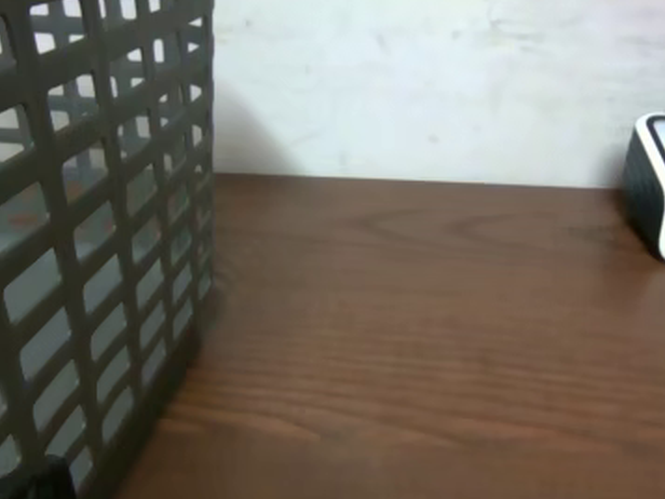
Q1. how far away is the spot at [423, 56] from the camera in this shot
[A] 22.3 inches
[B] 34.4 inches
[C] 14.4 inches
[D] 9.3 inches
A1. [A]

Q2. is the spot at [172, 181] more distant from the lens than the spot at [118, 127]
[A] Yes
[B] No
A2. [A]

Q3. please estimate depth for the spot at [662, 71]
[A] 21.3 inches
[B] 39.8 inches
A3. [A]

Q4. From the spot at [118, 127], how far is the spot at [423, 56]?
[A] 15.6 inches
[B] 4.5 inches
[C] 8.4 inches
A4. [A]

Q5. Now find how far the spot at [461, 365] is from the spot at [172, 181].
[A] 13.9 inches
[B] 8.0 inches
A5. [B]

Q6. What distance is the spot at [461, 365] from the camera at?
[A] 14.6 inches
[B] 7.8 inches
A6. [A]

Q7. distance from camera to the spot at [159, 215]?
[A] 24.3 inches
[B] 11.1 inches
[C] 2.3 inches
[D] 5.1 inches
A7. [B]

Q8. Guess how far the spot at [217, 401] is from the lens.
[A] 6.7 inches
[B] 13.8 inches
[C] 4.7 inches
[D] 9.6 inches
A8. [B]

